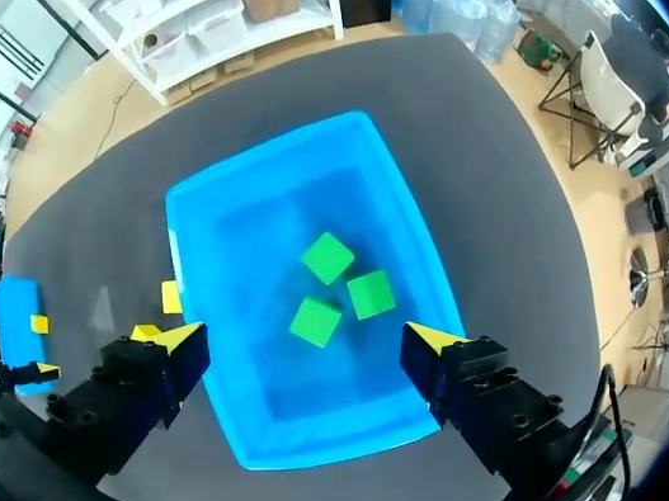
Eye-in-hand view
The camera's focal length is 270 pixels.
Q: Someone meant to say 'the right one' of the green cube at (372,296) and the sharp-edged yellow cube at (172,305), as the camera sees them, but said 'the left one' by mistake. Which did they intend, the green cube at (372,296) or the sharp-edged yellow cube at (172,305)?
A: the green cube
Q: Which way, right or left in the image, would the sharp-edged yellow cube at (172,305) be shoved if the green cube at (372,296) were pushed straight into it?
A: left
